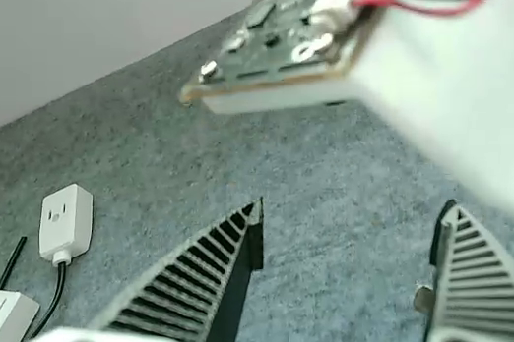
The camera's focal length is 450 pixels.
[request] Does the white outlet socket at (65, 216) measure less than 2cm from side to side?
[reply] No
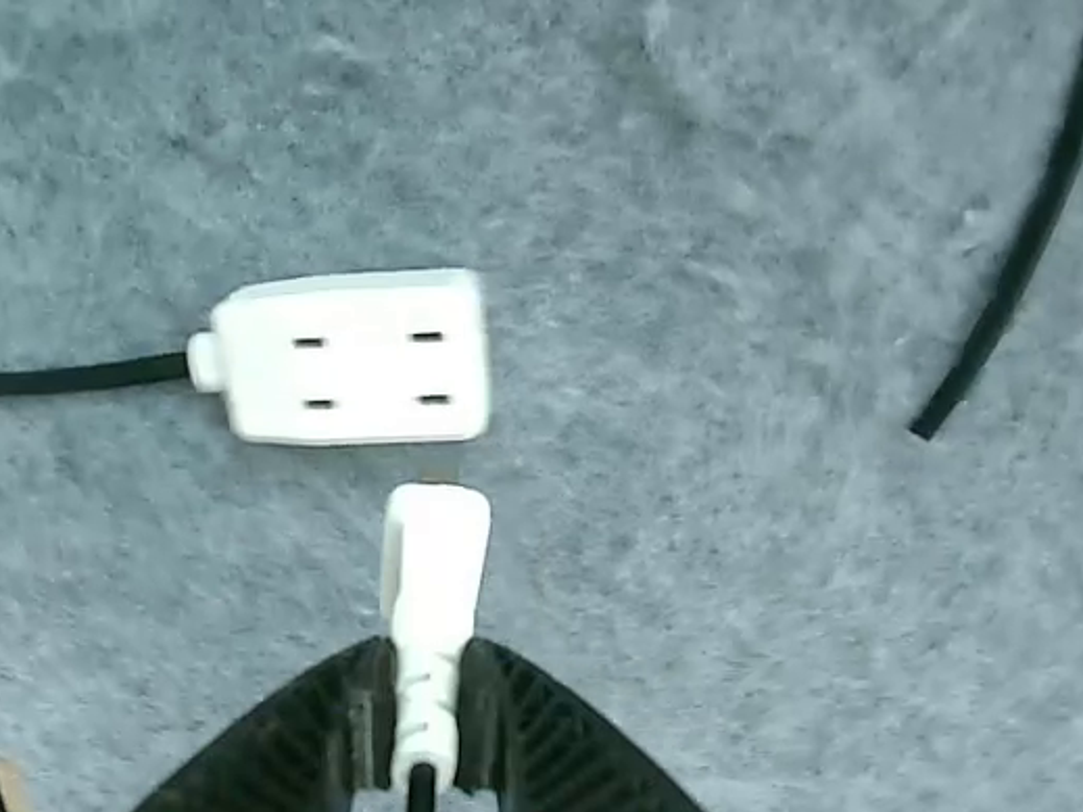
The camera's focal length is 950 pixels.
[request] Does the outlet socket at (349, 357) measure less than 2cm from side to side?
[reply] No
